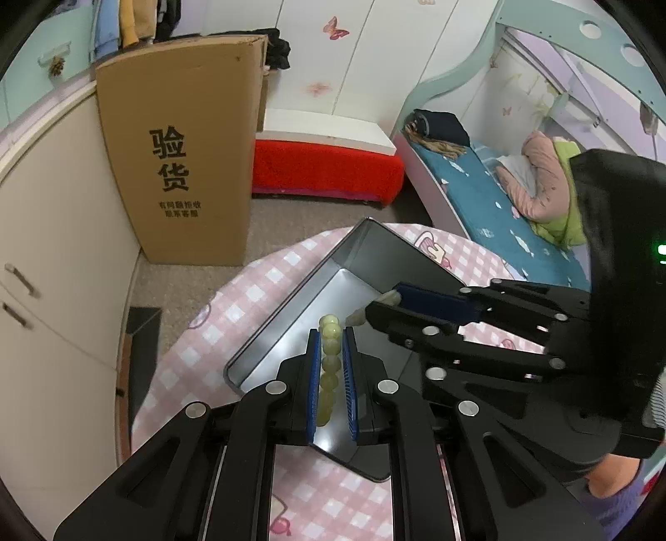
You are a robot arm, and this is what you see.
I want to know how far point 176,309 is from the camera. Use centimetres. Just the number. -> 85.1
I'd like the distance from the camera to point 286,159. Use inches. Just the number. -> 40.4
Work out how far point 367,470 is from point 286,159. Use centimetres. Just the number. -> 112.3
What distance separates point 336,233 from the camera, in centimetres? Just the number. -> 25.8
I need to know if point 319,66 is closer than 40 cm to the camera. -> no
